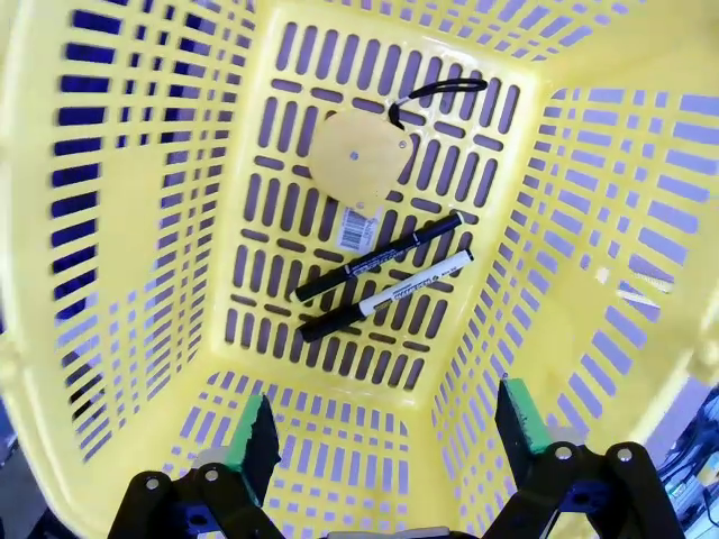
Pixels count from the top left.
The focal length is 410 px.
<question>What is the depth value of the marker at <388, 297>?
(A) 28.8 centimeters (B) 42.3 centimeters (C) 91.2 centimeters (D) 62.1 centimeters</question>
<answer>A</answer>
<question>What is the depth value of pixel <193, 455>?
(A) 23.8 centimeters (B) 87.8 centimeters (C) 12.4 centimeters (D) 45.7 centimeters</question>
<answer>A</answer>
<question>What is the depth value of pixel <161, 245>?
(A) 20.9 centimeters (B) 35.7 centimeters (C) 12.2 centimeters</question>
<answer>A</answer>
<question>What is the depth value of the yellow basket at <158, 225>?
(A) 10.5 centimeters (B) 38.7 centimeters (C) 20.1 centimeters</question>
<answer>C</answer>
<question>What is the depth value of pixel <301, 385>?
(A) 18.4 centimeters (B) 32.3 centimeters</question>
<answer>B</answer>
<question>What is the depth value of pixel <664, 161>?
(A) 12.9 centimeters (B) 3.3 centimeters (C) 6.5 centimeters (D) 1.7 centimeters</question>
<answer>A</answer>
